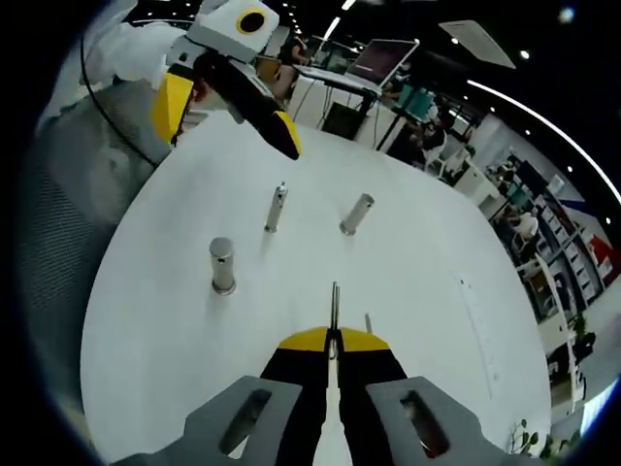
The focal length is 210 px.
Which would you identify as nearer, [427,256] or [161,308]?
[161,308]

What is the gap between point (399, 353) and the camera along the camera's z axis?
0.208 meters

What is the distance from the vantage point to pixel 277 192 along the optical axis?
21.4 centimetres

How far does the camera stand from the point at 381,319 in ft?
0.760

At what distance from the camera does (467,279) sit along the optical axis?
369mm

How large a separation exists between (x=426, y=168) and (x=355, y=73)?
185.2cm

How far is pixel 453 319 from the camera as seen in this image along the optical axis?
27.7 centimetres

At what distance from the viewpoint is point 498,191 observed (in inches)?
104.82

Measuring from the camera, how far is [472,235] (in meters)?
0.543

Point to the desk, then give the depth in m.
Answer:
[438,282], 0.319 m

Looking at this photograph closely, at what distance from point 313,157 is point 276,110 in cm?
26.8

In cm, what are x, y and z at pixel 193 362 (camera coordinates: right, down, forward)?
(-11.3, 10.9, 12.7)

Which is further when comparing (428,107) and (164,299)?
(428,107)

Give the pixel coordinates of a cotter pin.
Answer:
(335, 302)

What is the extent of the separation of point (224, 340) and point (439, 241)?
443mm

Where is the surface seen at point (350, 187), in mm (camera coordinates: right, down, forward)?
(54, -99, 401)

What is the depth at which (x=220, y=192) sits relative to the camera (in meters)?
0.265

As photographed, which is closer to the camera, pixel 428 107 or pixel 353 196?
pixel 353 196

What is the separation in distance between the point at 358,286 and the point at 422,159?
2391mm
